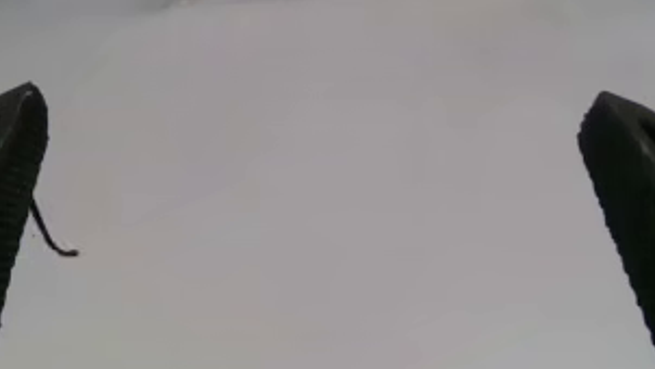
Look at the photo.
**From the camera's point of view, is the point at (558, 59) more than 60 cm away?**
No

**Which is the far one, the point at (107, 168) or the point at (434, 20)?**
The point at (434, 20) is farther.

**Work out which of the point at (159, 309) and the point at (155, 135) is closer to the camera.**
The point at (159, 309) sits closer.

